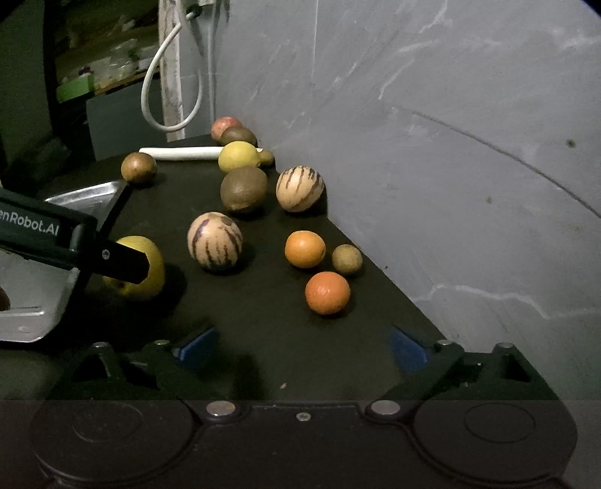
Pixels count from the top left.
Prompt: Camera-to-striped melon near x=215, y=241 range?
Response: 22.0 cm

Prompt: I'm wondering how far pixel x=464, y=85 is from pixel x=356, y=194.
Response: 15.2 cm

